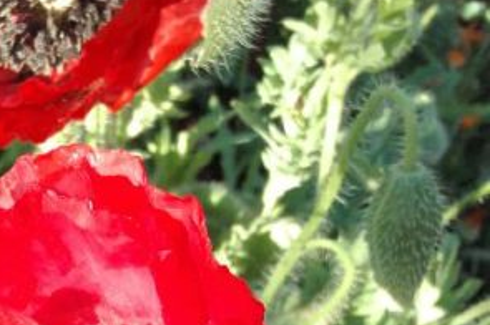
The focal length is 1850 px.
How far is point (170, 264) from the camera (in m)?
0.201
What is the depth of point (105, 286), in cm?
21.9
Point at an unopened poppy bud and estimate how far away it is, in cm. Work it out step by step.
Position in the image: (404, 231)
Edge pixels: (396, 299), (414, 168)
Size in the image = sqrt((414 - 396)**2 + (299 - 168)**2) = 132 px
Real size ~ 1.7 cm
Distance = focal length * real size / size in the image = 1850 * 1.7 / 132 = 23.8 cm
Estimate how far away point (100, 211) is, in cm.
20.5
